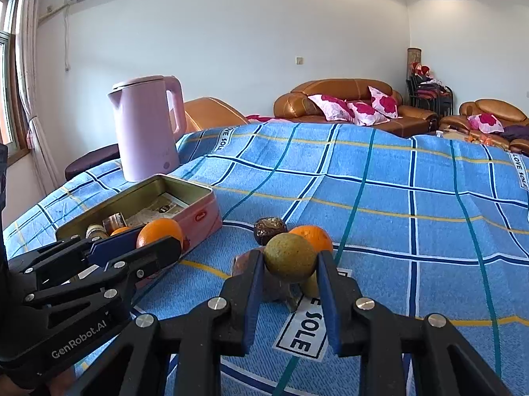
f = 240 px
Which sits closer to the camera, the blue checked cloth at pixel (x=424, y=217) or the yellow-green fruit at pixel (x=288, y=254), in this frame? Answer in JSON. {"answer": "yellow-green fruit"}
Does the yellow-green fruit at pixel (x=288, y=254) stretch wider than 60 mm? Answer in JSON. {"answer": false}
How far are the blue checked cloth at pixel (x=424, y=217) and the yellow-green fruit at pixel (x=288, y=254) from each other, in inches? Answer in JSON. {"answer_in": 9.3}
